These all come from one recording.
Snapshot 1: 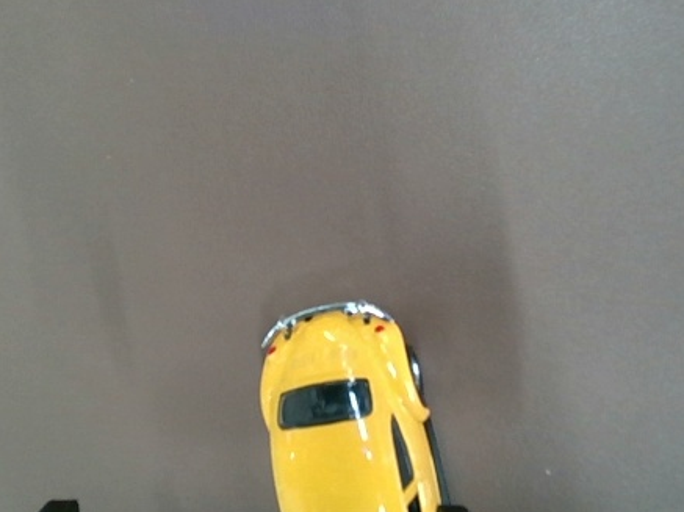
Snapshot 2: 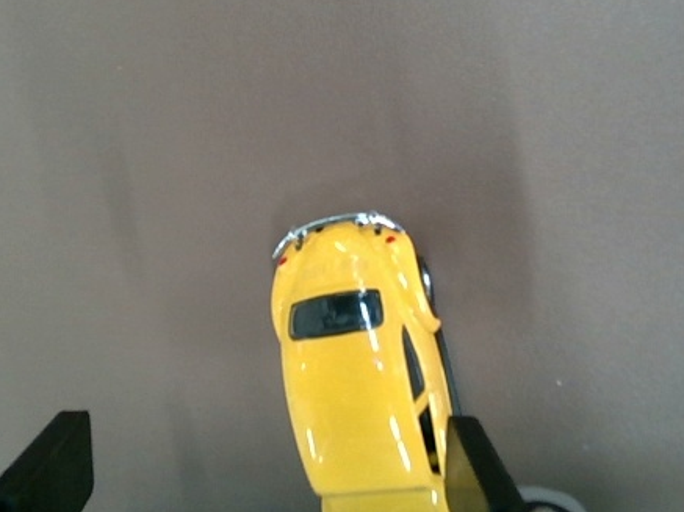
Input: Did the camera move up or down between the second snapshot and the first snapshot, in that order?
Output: up
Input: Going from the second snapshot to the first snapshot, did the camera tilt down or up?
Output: up
